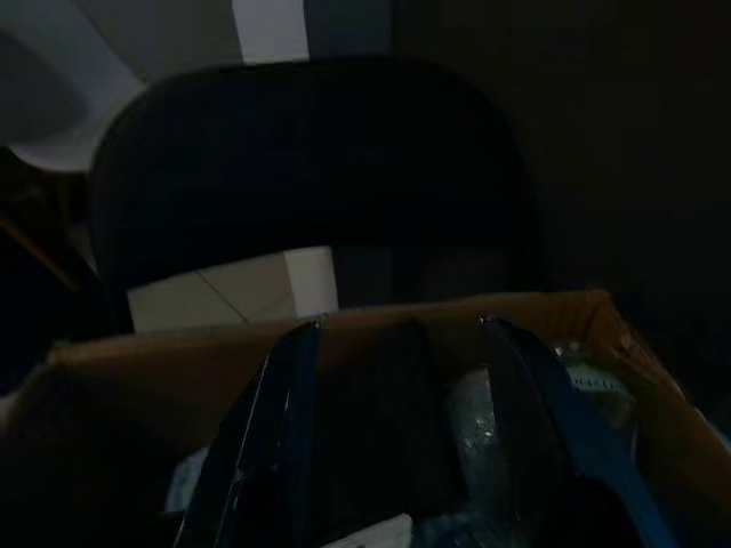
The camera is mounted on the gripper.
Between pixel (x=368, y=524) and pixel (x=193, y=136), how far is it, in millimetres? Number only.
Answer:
351
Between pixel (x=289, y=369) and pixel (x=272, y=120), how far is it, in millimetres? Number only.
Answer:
386
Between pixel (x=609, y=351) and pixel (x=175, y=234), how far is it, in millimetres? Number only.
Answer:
401
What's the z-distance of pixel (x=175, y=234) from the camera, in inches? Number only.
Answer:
17.6
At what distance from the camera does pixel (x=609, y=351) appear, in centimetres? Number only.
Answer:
37.3
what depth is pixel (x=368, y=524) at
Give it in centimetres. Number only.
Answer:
27.4
